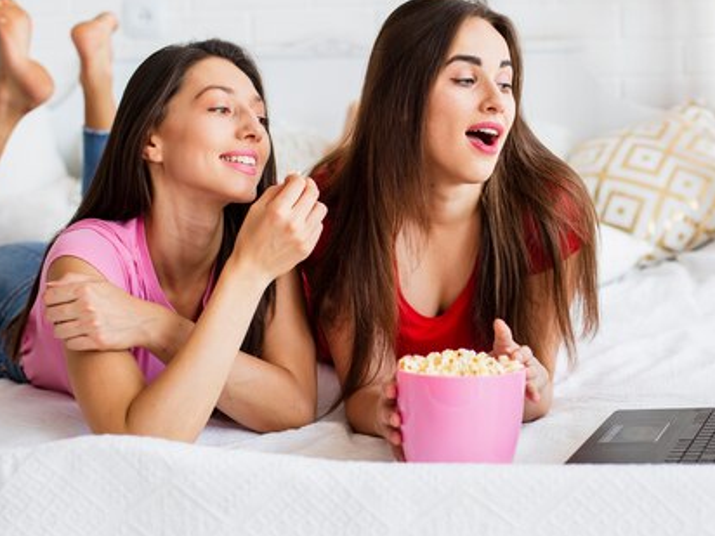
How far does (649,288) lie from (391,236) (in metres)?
0.84

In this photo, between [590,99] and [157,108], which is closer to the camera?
[157,108]

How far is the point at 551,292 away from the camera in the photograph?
1545mm

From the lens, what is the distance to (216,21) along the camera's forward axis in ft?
9.48

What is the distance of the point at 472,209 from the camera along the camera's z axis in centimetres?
157

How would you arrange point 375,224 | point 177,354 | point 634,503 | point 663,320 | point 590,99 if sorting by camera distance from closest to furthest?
point 634,503 → point 177,354 → point 375,224 → point 663,320 → point 590,99

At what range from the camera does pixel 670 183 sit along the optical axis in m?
2.53

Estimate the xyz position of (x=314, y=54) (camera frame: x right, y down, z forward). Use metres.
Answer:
(-0.09, -0.47, 2.85)

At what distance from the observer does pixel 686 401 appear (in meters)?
1.46

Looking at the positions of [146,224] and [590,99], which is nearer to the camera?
[146,224]

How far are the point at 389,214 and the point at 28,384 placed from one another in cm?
58

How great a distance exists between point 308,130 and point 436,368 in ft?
5.29

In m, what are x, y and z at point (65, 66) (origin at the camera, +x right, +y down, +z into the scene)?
(-0.66, -0.46, 2.93)

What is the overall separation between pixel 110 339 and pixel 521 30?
1791 millimetres

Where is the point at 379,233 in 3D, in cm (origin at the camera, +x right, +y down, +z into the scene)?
(3, -4, 150)

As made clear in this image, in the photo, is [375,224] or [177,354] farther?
[375,224]

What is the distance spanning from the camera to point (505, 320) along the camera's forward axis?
61.0 inches

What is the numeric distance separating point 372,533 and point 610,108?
2.01 metres

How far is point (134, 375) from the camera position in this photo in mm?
1314

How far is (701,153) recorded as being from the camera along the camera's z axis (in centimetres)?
260

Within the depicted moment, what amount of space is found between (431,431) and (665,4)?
1928 mm

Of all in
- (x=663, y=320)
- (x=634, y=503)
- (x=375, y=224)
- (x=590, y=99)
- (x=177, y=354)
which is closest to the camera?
(x=634, y=503)

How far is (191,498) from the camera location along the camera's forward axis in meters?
0.99
